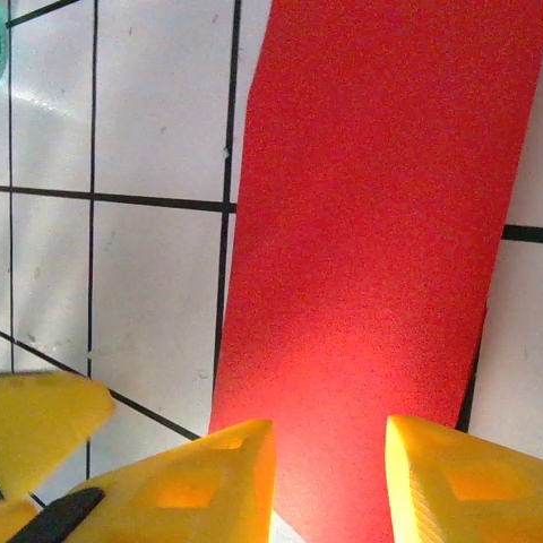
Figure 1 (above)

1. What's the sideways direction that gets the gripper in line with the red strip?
right
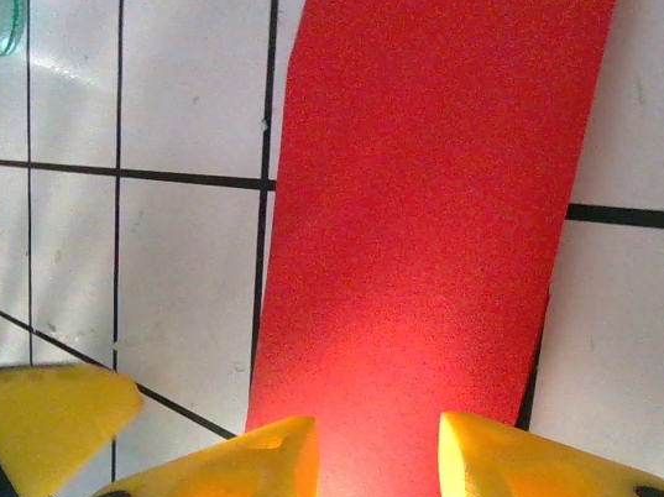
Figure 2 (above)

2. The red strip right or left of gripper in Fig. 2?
right
